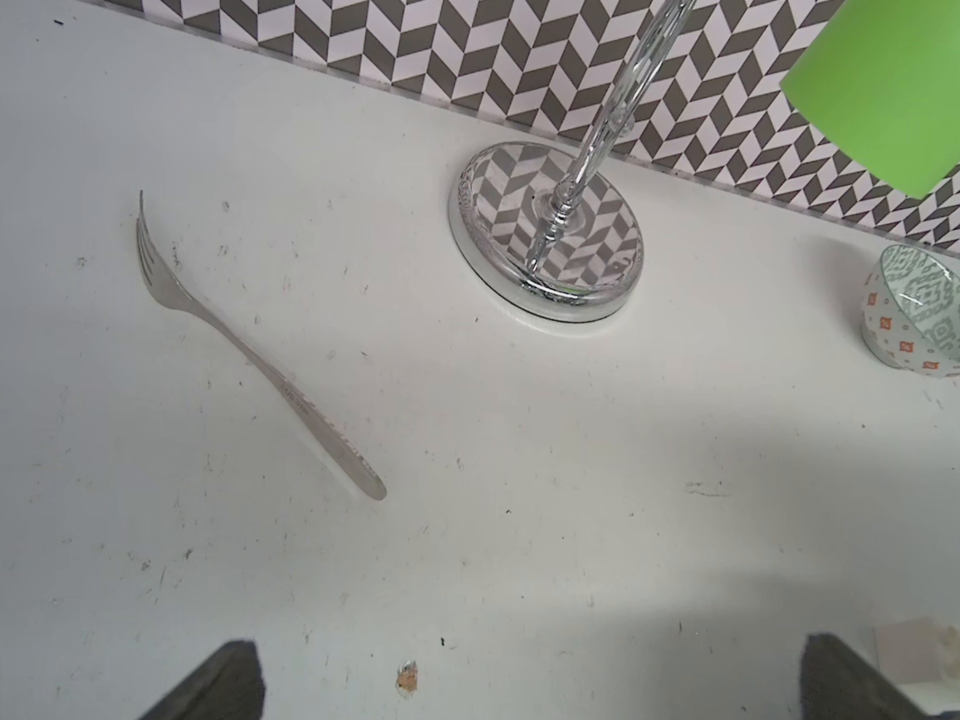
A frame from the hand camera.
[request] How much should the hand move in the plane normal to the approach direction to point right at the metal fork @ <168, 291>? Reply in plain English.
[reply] Move the gripper 0.165 m left and 0.023 m down.
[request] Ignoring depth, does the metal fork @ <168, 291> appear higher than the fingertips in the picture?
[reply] Yes.
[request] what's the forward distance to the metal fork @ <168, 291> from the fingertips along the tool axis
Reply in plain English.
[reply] Close to 0.195 m.
